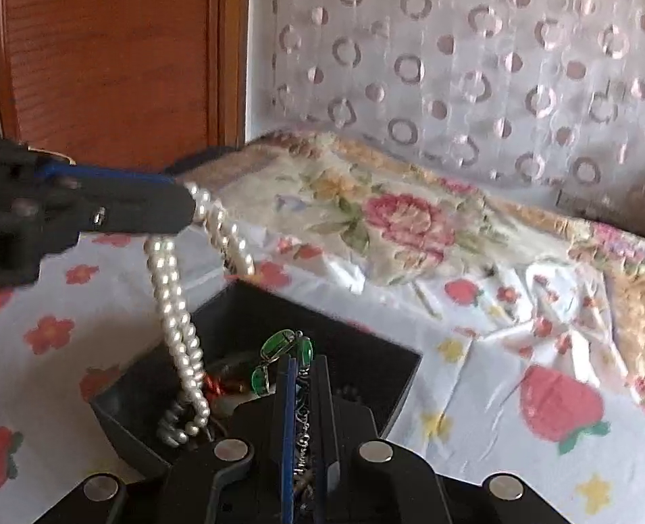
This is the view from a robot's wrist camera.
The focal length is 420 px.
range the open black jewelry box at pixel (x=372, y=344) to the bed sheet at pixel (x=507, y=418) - 12 centimetres
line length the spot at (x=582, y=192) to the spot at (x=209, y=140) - 168 centimetres
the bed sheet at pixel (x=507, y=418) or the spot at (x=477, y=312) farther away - the spot at (x=477, y=312)
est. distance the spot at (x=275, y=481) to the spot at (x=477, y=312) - 75 centimetres
